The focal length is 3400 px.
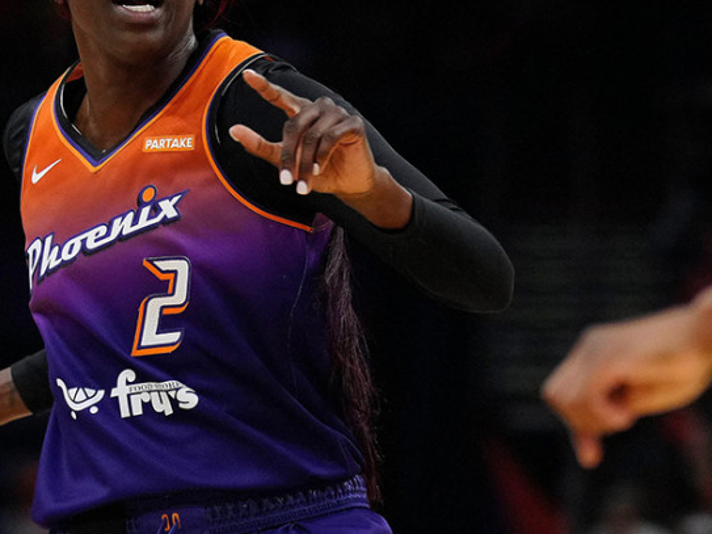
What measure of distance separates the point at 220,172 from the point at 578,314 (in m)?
22.8

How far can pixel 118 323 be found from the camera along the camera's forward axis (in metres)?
6.38

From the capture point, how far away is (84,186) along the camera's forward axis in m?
6.68

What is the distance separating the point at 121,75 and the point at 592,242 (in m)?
23.2

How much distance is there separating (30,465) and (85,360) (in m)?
17.9

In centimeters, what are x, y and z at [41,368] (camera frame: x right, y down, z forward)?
(-68, 22, 736)

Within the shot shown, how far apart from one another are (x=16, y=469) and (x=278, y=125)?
1867 centimetres

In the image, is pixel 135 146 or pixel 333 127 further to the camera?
pixel 135 146

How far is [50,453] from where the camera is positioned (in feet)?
21.6

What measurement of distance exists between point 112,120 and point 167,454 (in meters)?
0.92

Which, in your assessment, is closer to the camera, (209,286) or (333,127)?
(333,127)

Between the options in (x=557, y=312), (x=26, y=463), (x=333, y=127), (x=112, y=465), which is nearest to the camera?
(x=333, y=127)

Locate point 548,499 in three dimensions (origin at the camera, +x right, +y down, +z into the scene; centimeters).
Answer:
(147, 177, 2584)

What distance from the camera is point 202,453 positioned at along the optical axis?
6.21 meters

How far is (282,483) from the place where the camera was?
246 inches

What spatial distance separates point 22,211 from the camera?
6.97 metres

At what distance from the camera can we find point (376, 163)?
6.02 m

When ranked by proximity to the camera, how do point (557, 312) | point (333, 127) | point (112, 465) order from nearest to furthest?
1. point (333, 127)
2. point (112, 465)
3. point (557, 312)

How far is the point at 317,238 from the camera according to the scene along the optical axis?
6560 millimetres

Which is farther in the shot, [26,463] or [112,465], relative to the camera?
[26,463]

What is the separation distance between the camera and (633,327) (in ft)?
13.4

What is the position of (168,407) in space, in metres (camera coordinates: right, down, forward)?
(-0.34, 0.26, 6.26)

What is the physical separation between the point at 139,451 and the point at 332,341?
0.49m
